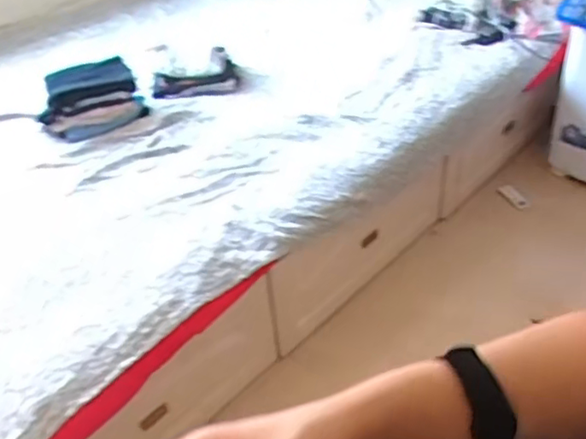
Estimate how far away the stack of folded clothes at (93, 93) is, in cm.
168.1
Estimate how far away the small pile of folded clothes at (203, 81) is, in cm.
183.7
